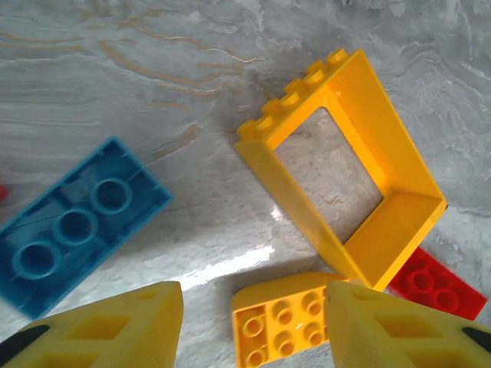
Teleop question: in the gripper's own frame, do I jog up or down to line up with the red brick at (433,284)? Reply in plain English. Go down.
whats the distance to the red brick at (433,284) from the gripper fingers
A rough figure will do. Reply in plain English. roughly 14 cm
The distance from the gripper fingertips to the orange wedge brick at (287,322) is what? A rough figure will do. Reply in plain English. My estimate: 6 cm.
